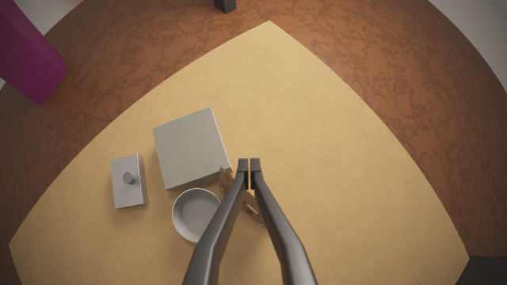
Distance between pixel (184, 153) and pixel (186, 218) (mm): 114 millimeters
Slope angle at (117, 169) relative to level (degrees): 0 deg
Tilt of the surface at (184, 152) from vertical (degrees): 90 deg
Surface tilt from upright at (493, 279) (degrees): 0 deg
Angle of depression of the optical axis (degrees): 72 deg
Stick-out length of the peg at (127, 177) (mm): 17 millimeters
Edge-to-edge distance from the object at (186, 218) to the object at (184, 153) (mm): 13 millimeters
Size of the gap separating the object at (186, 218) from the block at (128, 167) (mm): 71 millimeters
